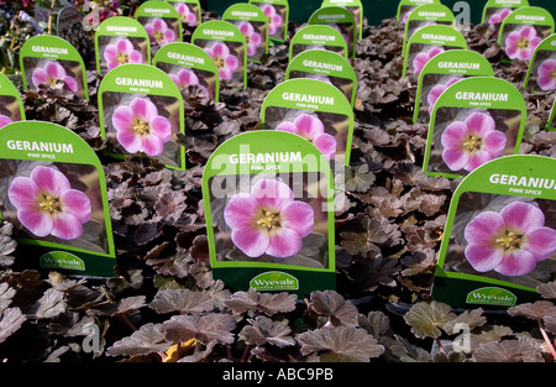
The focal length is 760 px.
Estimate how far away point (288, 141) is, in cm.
44.8
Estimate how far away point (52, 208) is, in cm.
48.6
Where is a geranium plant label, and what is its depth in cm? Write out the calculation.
Position in the image: (269, 214)
Edge pixels: (252, 131), (287, 291)
Size in the image = sqrt((287 - 252)^2 + (291 - 131)^2) = 164 px
Actual size: about 10.0 cm
Depth = focal length * actual size / size in the image = 760 * 10.0 / 164 = 46.3 cm
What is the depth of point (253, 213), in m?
0.467
